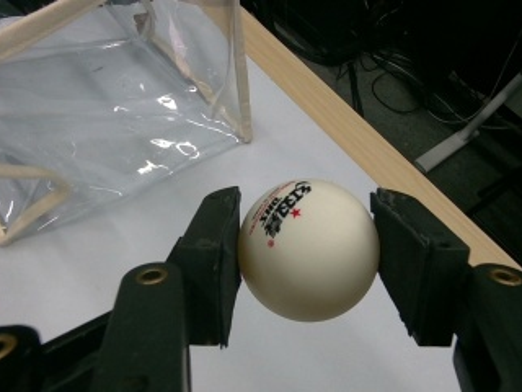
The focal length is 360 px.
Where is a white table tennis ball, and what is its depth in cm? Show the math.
Pixel: (309, 242)
Edge pixels: (309, 180), (309, 320)
Apparent size = 320 - 180 = 140 px
Physical size ≈ 3.6 cm
Depth = focal length × physical size / apparent size = 360 × 3.6 / 140 = 9.3 cm
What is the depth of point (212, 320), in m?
0.076
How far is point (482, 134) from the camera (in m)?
1.666
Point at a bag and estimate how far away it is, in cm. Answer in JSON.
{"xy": [90, 90], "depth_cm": 37.5}
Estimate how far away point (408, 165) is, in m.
0.478
